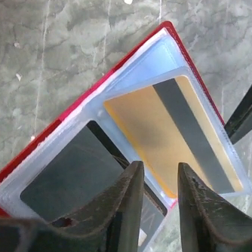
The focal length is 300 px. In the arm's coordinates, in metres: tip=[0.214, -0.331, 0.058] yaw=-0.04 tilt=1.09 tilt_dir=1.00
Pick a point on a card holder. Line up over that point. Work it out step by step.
Card holder: at (149, 51)
Spot straight below the gripper: (114, 162)
Gap right in the image ~ 0.017 m
Gap up in the image ~ 0.069 m
Image right, in the arm's axes = (cos(yaw), sin(yaw)) = (cos(-0.04), sin(-0.04)) = (0.999, -0.040)
Image up, in the arm's axes = (-sin(yaw), cos(yaw)) = (0.040, 0.999)
Move = gap right * image right + gap up * image up = 0.017 * (0.999, -0.040) + 0.069 * (0.040, 0.999) = (0.020, 0.068) m
Target = tip + move = (0.214, -0.331) + (0.020, 0.068) = (0.234, -0.263) m
Length of the move = sqrt(0.020**2 + 0.068**2) = 0.071 m
Lined up before the move (within 0.02 m)? 0.071 >= 0.02, so no
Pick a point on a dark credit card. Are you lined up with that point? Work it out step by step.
Dark credit card: at (74, 171)
Spot straight below the gripper: (114, 162)
Gap right in the image ~ -0.032 m
Gap up in the image ~ -0.002 m
Image right, in the arm's axes = (cos(yaw), sin(yaw)) = (cos(-0.04), sin(-0.04)) = (0.999, -0.040)
Image up, in the arm's axes = (-sin(yaw), cos(yaw)) = (0.040, 0.999)
Move = gap right * image right + gap up * image up = -0.032 * (0.999, -0.040) + (-0.002) * (0.040, 0.999) = (-0.032, -0.001) m
Target = tip + move = (0.214, -0.331) + (-0.032, -0.001) = (0.182, -0.332) m
Length of the move = sqrt((-0.032)**2 + (-0.001)**2) = 0.032 m
Lined up (within 0.02 m)? 0.032 >= 0.02, so no
